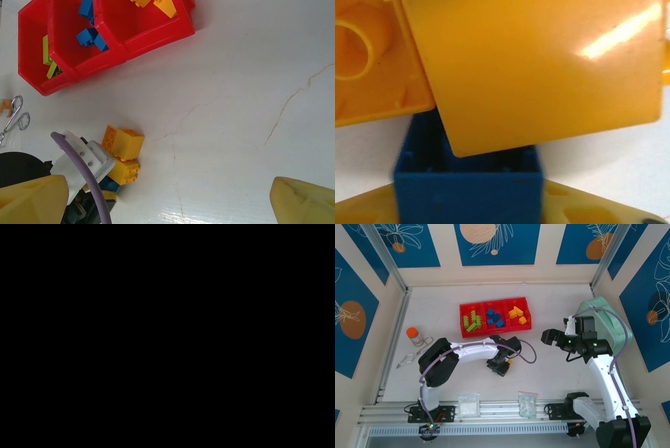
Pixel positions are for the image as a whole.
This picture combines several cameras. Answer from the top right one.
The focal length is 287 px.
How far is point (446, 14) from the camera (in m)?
0.043
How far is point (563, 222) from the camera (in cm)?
6.3
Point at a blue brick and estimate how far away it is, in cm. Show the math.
Location: (467, 191)
Endpoints: (393, 185), (543, 185)
Size in pixels = 543 − 393 = 150 px
Physical size ≈ 3.1 cm
Depth = focal length × physical size / size in pixels = 287 × 3.1 / 150 = 5.9 cm
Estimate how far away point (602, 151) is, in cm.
9.3
